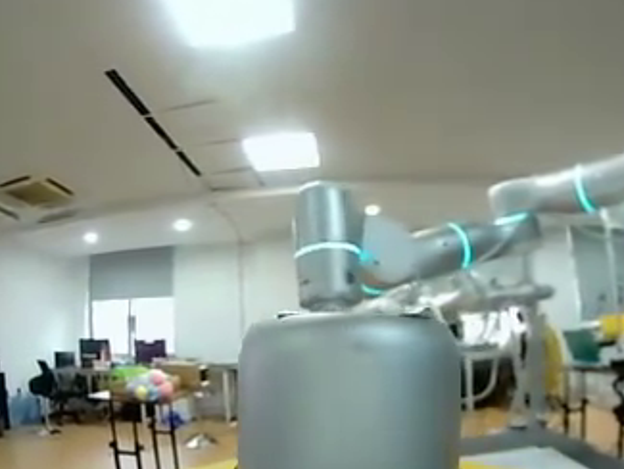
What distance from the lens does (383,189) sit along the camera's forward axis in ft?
14.120

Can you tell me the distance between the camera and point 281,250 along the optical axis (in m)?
5.191

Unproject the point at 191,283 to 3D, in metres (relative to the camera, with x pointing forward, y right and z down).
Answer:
(5.174, -1.599, 0.610)

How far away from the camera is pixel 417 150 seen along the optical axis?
360.7 cm

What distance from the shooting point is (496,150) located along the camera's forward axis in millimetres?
3504

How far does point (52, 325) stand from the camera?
4.857m

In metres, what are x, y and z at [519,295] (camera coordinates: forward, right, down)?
(1.875, 1.058, 0.290)

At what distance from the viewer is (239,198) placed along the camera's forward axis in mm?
4326

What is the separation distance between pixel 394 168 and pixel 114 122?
2.600m

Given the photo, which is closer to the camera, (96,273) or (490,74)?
(490,74)

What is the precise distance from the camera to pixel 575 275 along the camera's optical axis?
4.435 meters

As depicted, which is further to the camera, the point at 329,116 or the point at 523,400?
the point at 329,116

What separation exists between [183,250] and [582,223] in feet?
17.503

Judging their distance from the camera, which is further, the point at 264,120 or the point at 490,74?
the point at 264,120

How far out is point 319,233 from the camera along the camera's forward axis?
1.927 ft

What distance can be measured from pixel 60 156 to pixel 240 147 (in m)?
1.623

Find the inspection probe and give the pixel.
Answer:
(346, 450)

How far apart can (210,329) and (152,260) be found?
4.225 ft
